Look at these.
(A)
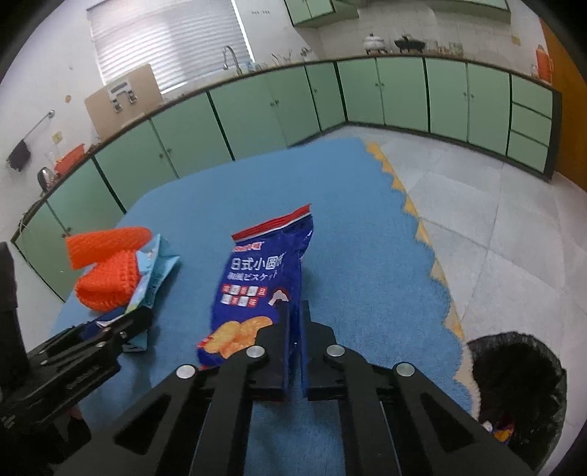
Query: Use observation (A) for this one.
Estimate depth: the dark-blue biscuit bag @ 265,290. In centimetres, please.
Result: 14.0 centimetres
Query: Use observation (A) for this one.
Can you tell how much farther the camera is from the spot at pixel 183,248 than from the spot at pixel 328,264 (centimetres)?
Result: 7.1 centimetres
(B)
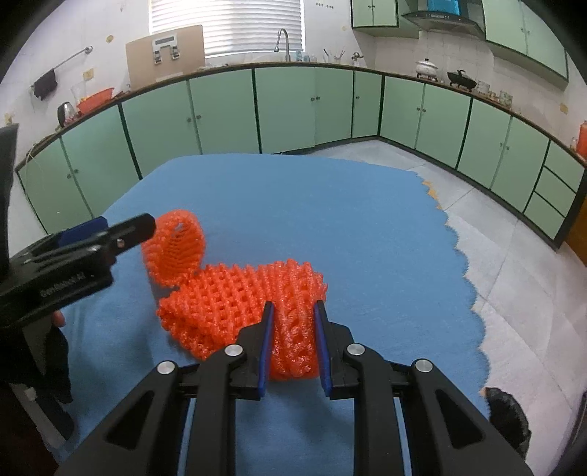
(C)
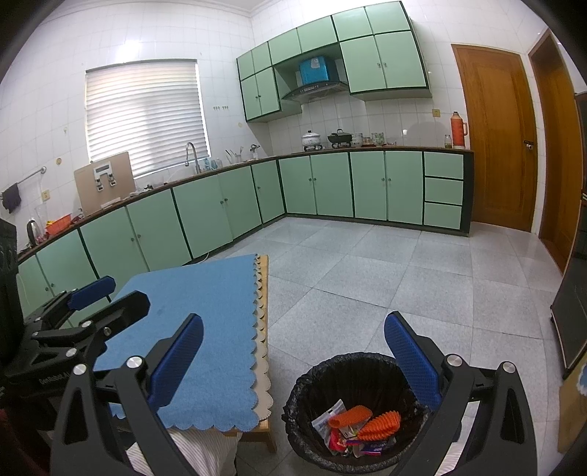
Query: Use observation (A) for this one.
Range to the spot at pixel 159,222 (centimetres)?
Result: 31.6 centimetres
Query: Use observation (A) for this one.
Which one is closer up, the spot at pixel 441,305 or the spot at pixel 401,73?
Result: the spot at pixel 441,305
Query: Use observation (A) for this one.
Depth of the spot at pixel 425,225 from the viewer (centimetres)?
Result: 84.0 centimetres
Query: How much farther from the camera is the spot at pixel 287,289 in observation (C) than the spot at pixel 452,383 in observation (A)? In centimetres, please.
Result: 130.7 centimetres
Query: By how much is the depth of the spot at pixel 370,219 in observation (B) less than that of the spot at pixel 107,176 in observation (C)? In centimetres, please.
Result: 105.0 centimetres
